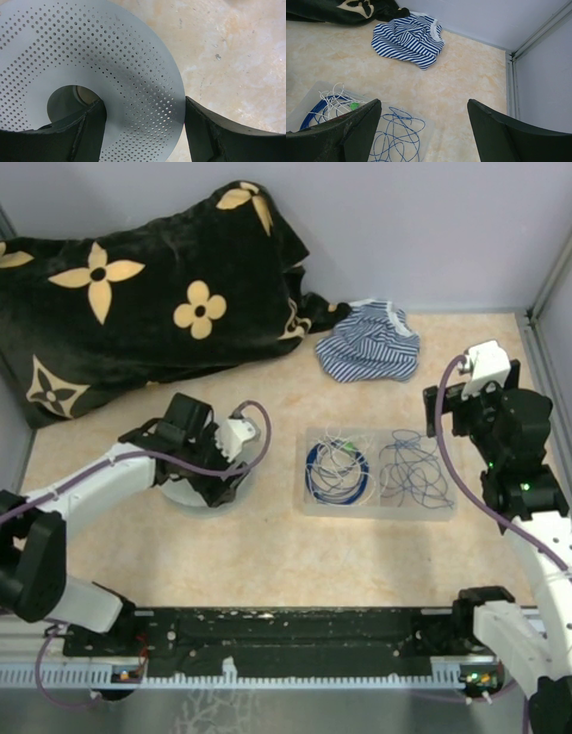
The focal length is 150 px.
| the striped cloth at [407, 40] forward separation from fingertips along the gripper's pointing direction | 0.308 metres |
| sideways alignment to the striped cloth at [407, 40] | left: 0.061 metres |
